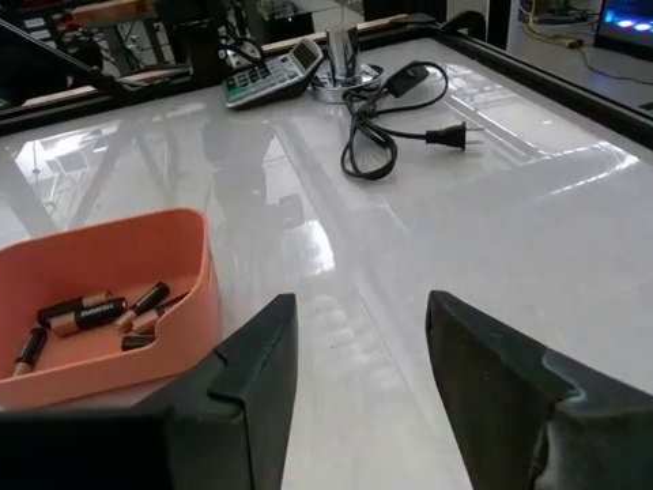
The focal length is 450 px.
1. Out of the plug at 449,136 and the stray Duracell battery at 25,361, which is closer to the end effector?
The stray Duracell battery
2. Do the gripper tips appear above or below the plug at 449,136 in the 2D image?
Below
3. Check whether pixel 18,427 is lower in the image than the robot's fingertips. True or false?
True
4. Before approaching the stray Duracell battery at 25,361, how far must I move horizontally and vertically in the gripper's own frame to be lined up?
19.8 cm to the left, 10.9 cm down
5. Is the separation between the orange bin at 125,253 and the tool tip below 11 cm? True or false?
False
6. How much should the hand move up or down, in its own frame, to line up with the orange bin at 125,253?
5.7 cm down
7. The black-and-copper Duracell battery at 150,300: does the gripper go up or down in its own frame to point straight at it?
Down
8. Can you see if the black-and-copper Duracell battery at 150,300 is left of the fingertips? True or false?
True
